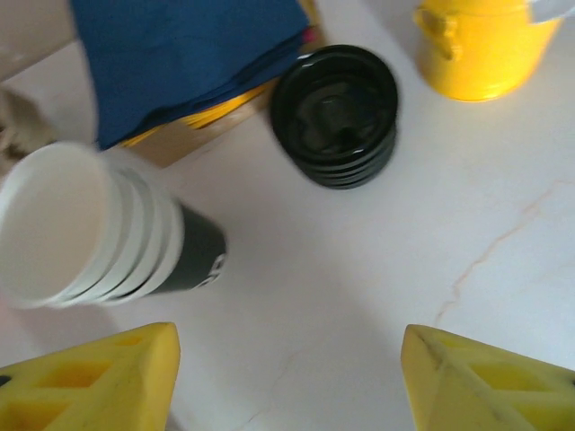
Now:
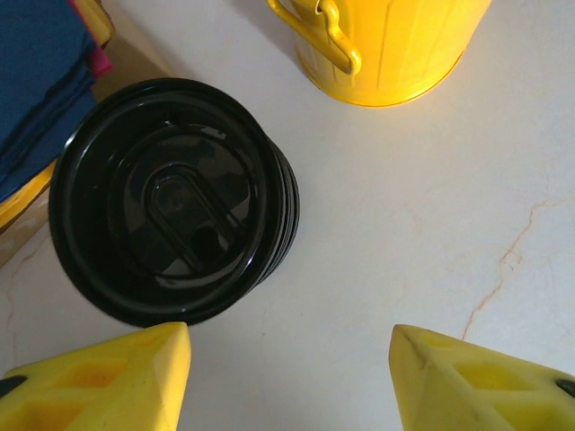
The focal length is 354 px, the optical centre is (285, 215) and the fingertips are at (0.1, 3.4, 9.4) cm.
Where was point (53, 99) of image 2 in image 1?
[280, 48]
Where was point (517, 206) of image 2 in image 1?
[542, 180]
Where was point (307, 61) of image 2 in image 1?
[423, 62]
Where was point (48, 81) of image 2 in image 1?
[282, 37]
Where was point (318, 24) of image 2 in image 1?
[442, 30]
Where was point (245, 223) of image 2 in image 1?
[369, 134]
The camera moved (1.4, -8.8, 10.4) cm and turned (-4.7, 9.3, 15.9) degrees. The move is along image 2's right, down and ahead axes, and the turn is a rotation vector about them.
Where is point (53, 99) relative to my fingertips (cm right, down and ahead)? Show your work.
Same point in image 1: (280, 48)
Lens distortion: small
With the camera's turn undone = (280, 48) rotated by (4.7, -9.3, -15.9) degrees = (168, 23)
Shift in x = 168 - 53 = 115 px
Pixels from centre = 168 - 285 = -117 px
Depth = (focal length * move right - pixels from centre * move ahead) / shift = (354 * 1.4 - (-117) * 10.4) / 115 = (495.6 - (-1216.8)) / 115 = 1712.4 / 115 = 14.9 cm
Right of the camera: about -9.9 cm
Down from the camera: about -5.0 cm
Offset = (right, down, depth) - fingertips = (-9.9, -5.0, 14.9) - (0.1, 3.4, 9.4) = (-10.0, -8.4, 5.5) cm
Would closing now pinch that exact spot? no
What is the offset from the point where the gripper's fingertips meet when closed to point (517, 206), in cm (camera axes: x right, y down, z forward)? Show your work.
Same point in image 1: (542, 180)
Lens distortion: small
With the camera's turn undone = (542, 180) rotated by (4.7, -9.3, -15.9) degrees = (446, 99)
Shift in y = 99 - 206 = -107 px
Pixels from centre = 99 - 215 = -116 px
Depth = (focal length * move down - pixels from centre * move ahead) / shift = (354 * (-8.8) - (-116) * 10.4) / (-107) = (-3115.2 - (-1206.4)) / (-107) = -1908.8 / (-107) = 17.8 cm
Right of the camera = (x - centre x) * depth / focal length = (517 - 285) * 17.8 / 354 = 11.7 cm
Down from the camera = (y - centre y) * depth / focal length = (206 - 215) * 17.8 / 354 = -0.5 cm
Offset = (right, down, depth) - fingertips = (11.7, -0.5, 17.8) - (0.1, 3.4, 9.4) = (11.6, -3.9, 8.4) cm
Would closing now pinch that exact spot? no
